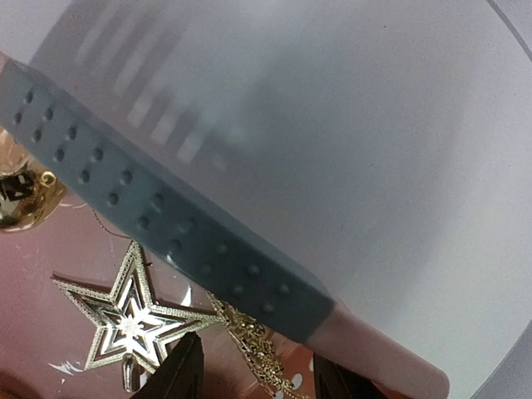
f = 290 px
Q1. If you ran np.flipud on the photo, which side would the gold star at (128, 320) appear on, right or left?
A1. left

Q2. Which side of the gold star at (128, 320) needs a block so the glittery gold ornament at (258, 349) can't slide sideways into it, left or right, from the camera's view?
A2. right

